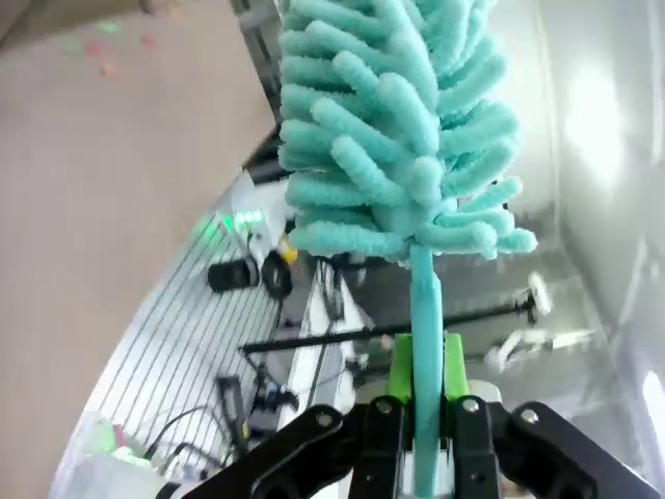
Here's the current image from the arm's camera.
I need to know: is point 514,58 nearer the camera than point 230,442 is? no
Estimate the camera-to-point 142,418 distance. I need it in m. 0.573 m
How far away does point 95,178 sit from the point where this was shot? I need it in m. 0.427 m
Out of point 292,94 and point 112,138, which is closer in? point 292,94
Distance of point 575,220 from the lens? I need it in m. 3.106 m
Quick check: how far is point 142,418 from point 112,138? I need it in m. 0.475 m
